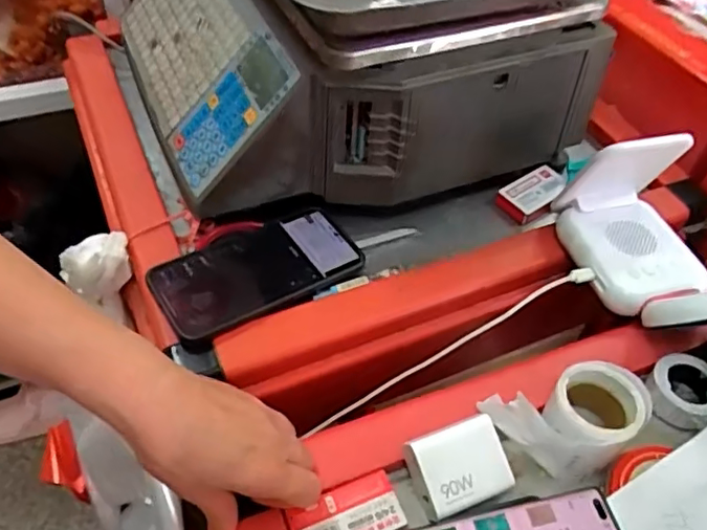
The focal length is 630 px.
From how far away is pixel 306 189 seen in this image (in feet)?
1.686

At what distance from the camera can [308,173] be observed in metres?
0.502

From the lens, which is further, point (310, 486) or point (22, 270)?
point (310, 486)

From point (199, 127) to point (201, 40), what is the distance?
9.3cm

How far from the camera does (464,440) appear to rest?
1.243 ft

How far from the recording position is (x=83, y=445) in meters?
0.601

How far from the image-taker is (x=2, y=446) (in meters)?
1.220

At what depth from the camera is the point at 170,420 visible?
1.049 ft

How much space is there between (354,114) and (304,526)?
28.5 centimetres

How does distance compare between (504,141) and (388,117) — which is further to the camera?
(504,141)

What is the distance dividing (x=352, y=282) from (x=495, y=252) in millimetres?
118

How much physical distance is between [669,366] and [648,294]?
54 millimetres

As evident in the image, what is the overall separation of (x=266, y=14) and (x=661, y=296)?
371 mm

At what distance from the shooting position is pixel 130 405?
311mm

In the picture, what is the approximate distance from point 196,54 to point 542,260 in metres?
0.349

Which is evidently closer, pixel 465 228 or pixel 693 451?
pixel 693 451

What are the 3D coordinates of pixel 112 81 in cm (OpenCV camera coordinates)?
(-24.4, -18.6, 63.9)

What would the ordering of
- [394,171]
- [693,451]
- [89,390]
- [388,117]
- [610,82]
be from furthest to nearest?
[610,82], [394,171], [388,117], [693,451], [89,390]

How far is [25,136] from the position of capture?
0.760 metres

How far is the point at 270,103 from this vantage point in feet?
1.490

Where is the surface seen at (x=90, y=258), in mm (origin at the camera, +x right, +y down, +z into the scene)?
(-197, -5, 472)

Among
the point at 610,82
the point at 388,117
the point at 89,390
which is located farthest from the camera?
the point at 610,82

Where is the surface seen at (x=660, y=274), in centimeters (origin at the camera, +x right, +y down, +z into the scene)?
(23.4, 0.8, 47.4)
